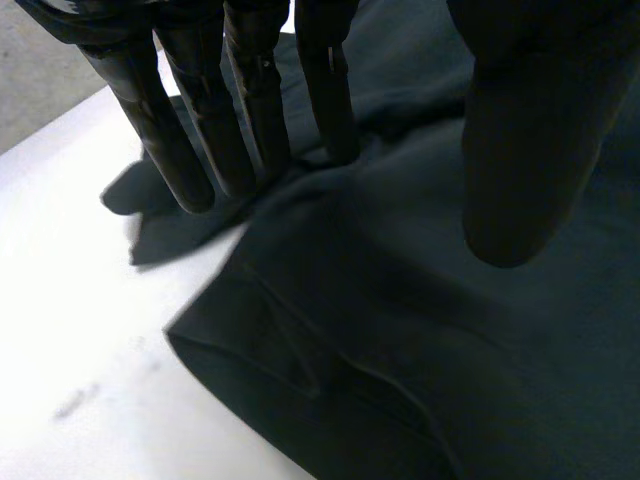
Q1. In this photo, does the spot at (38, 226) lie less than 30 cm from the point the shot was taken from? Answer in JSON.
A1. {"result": false}

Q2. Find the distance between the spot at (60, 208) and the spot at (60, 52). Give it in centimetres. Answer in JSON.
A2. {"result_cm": 36}

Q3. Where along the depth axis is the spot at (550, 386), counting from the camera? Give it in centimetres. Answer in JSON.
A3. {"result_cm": 14}

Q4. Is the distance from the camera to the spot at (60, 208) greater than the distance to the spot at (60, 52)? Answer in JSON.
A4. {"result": false}

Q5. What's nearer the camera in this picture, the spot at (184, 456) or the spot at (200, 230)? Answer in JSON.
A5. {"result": "spot at (184, 456)"}

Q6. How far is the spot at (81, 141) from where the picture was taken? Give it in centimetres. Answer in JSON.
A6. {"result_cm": 51}

